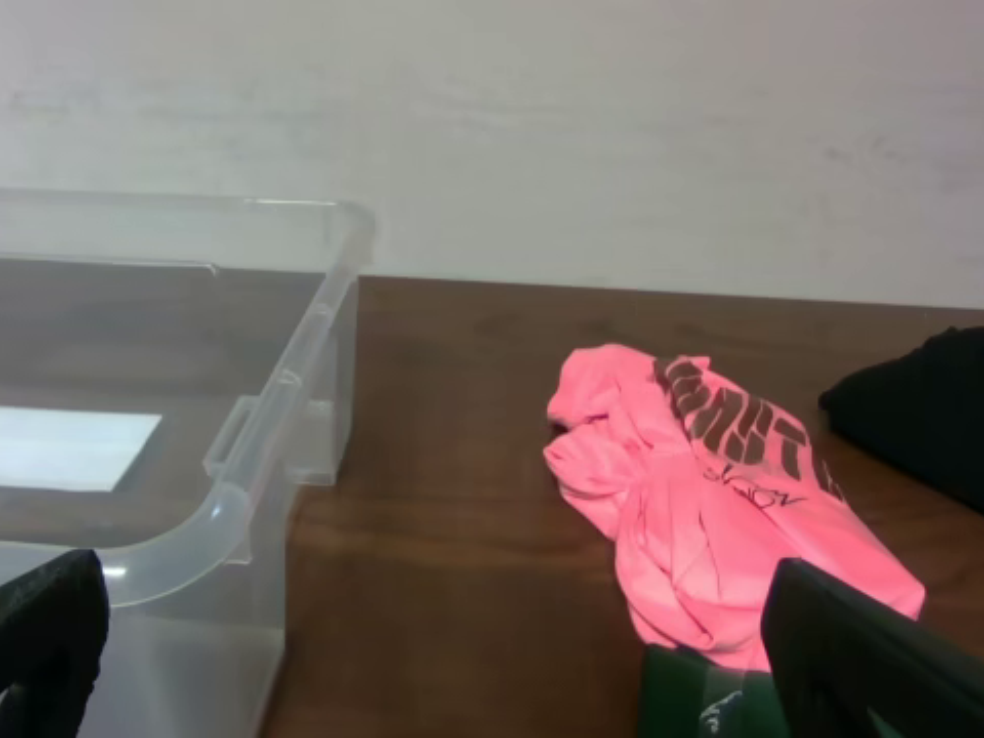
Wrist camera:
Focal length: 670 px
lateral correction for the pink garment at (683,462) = right
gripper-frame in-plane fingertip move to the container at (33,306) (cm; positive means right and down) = -25, 6
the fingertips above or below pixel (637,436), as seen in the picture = below
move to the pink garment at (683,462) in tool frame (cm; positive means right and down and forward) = 12, 11, 21
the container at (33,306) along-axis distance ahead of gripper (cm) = 31
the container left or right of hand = left
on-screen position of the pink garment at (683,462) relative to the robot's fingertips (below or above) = above
